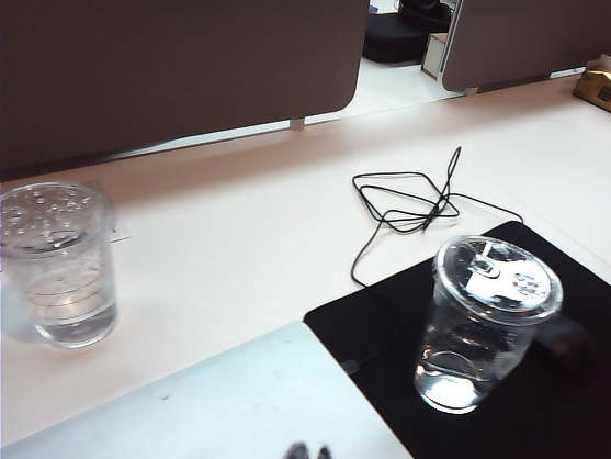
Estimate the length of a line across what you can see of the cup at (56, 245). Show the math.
True size ~ 14.0 cm
Edges: (55, 182), (60, 344)
Size in pixels = sqrt((60 - 55)**2 + (344 - 182)**2) = 162 px
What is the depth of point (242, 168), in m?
0.693
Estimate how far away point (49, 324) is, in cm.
41.9
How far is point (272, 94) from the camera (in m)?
0.713
